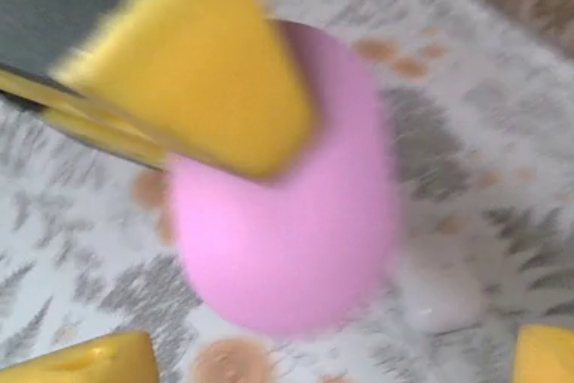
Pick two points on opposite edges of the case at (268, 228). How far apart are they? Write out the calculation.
Actual size ~ 4.7 cm
Edge pixels: (206, 302), (379, 98)
Apparent size = sqrt((379 - 206)**2 + (302 - 98)**2) = 267 px
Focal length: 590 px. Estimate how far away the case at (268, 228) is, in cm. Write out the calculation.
Distance from the camera = focal length * actual size / apparent size = 590 * 4.7 / 267 = 10.4 cm
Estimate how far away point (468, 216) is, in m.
0.39
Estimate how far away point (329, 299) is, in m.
0.10
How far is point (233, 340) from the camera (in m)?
0.31
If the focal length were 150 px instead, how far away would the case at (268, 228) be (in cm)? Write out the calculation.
Distance from the camera = focal length * actual size / apparent size = 150 * 4.7 / 267 = 2.6 cm
